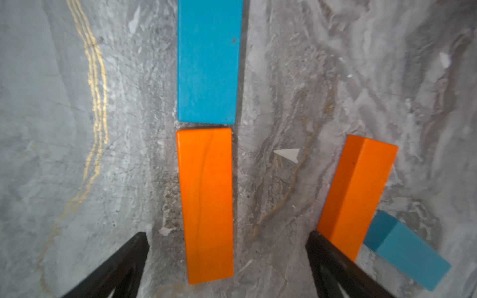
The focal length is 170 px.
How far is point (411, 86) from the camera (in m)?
0.121
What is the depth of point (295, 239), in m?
0.129
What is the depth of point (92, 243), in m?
0.100
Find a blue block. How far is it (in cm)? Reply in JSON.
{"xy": [209, 25], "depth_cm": 7.7}
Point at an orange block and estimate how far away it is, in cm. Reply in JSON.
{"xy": [204, 146], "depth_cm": 8.8}
